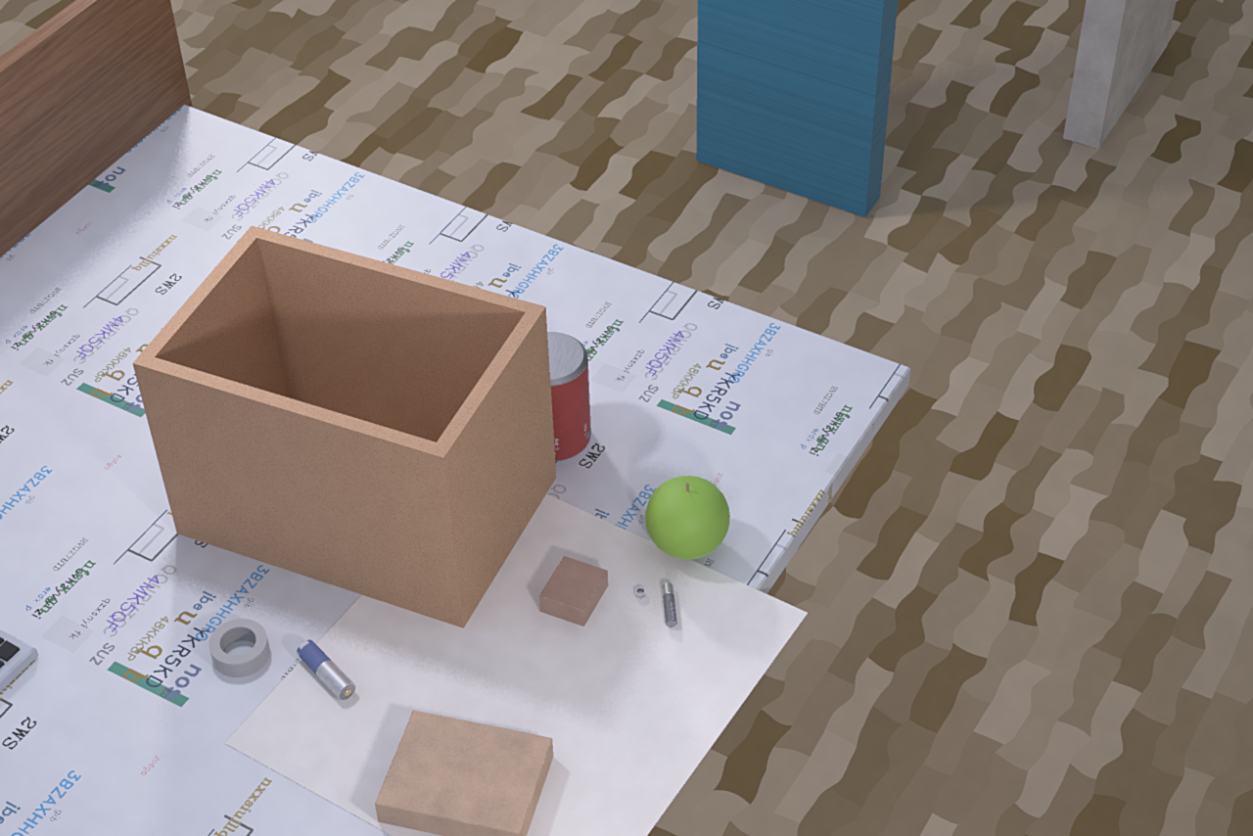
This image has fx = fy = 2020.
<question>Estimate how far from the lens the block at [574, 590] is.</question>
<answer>Roughly 1.81 m.</answer>
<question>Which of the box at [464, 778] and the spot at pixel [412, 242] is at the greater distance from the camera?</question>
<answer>The spot at pixel [412, 242].</answer>
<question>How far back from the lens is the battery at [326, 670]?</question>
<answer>Roughly 1.76 m.</answer>
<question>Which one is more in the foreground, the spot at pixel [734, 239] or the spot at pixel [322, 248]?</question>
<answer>The spot at pixel [322, 248].</answer>
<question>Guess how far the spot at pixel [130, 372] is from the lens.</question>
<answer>Roughly 2.05 m.</answer>
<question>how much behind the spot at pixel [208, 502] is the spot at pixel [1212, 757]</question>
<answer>Roughly 0.71 m.</answer>
